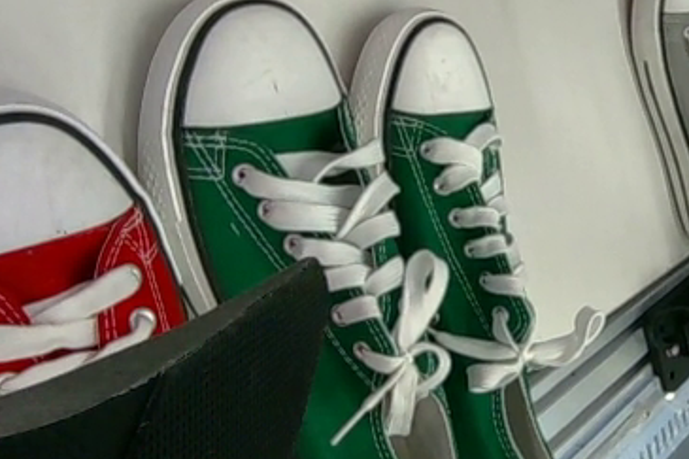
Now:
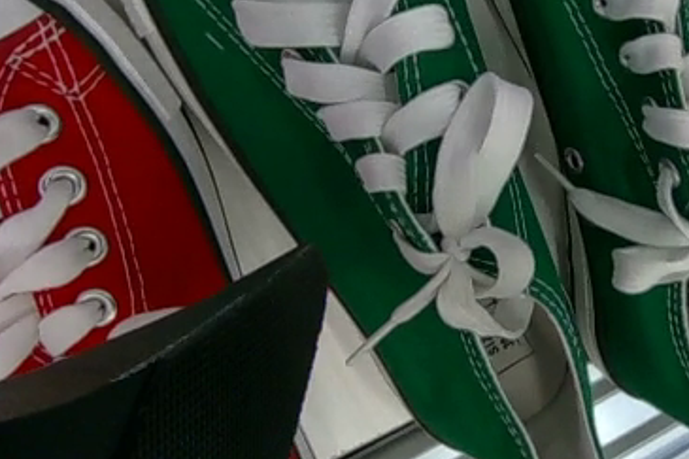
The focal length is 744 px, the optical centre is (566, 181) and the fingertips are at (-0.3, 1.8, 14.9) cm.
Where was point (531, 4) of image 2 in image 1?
[407, 219]
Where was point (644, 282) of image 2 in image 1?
[491, 383]
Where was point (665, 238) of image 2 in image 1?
[501, 354]
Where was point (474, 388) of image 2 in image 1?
out of view
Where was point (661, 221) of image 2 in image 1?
[495, 345]
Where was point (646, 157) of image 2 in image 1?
[480, 310]
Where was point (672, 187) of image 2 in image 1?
[506, 321]
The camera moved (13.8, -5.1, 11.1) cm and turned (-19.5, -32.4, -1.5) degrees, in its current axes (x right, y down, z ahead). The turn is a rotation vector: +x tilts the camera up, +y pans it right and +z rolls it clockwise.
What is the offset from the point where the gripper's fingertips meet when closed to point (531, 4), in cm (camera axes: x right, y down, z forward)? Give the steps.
In image 1: (407, 219)
Lens distortion: small
Without the rotation = (407, 219) rotated by (19.5, 32.4, 1.5) degrees = (852, -51)
Parallax in x = 852 - 531 = 321 px
Pixels from centre = 852 - 566 = 286 px
Depth = (focal length · move right - pixels from centre · move ahead) / parallax = (744 · 13.8 - 286 · 11.1) / 321 = (10267.2 - 3174.6) / 321 = 7092.6 / 321 = 22.1 cm
Right of the camera = (x - centre x) · depth / focal length = (531 - 566) · 22.1 / 744 = -1.0 cm
Down from the camera = (y - centre y) · depth / focal length = (4 - 181) · 22.1 / 744 = -5.3 cm
Offset = (right, down, depth) - fingertips = (-1.0, -5.3, 22.1) - (-0.3, 1.8, 14.9) = (-0.7, -7.1, 7.2) cm
Between the fingers? no
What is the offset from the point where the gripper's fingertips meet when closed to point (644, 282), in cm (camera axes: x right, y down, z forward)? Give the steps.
In image 1: (491, 383)
Lens distortion: small
Without the rotation = (491, 383) rotated by (19.5, 32.4, 1.5) degrees = (936, 129)
Parallax in x = 936 - 644 = 292 px
Pixels from centre = 936 - 566 = 370 px
Depth = (focal length · move right - pixels from centre · move ahead) / parallax = (744 · 13.8 - 370 · 11.1) / 292 = (10267.2 - 4107) / 292 = 6160.2 / 292 = 21.1 cm
Right of the camera = (x - centre x) · depth / focal length = (644 - 566) · 21.1 / 744 = 2.2 cm
Down from the camera = (y - centre y) · depth / focal length = (282 - 181) · 21.1 / 744 = 2.9 cm
Offset = (right, down, depth) - fingertips = (2.2, 2.9, 21.1) - (-0.3, 1.8, 14.9) = (2.5, 1.1, 6.2) cm
Between the fingers? no
